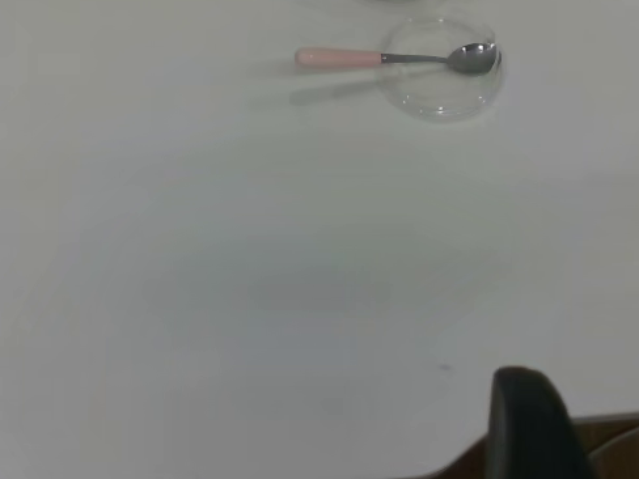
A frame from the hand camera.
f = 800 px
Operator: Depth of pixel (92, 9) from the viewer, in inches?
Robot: 23 inches
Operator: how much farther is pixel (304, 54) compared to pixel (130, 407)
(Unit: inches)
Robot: 4 inches
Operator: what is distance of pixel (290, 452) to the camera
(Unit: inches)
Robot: 18 inches
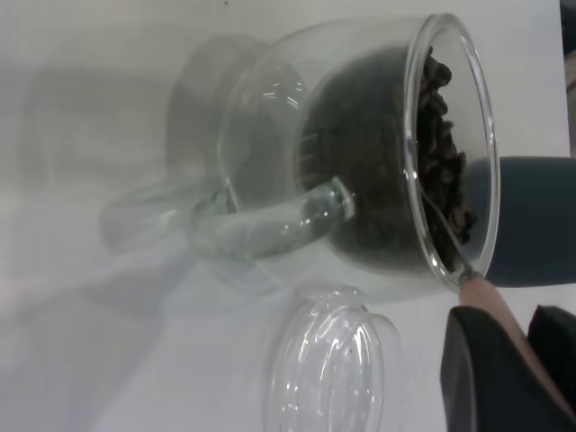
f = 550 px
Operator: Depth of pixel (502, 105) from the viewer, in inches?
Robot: 22 inches
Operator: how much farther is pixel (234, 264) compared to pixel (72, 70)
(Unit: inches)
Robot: 2 inches
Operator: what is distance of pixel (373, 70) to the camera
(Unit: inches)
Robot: 7 inches
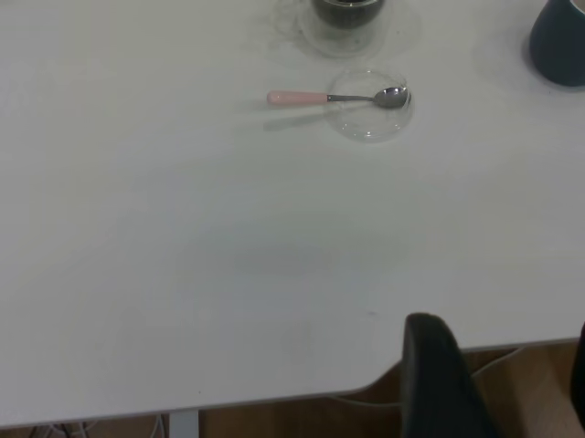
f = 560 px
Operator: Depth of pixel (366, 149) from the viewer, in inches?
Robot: 21 inches
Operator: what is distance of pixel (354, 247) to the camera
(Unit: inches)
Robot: 20 inches
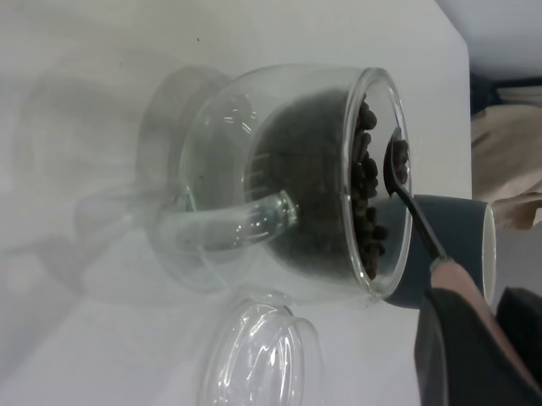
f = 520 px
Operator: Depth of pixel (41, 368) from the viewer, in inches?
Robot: 6 inches
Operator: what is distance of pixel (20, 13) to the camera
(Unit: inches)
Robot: 6 inches
